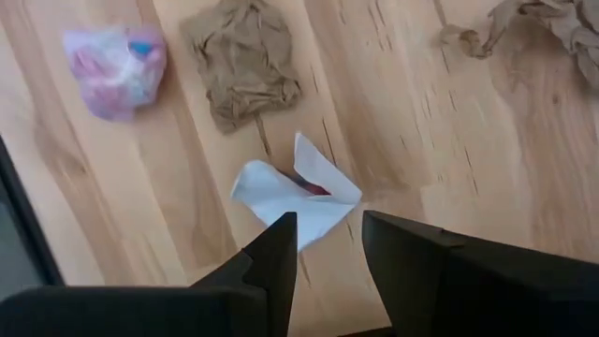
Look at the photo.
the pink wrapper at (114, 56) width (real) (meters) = 0.049
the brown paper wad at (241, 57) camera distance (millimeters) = 178
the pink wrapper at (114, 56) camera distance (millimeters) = 169
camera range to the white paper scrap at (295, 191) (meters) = 0.189
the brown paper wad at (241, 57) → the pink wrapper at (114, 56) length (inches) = 2.8
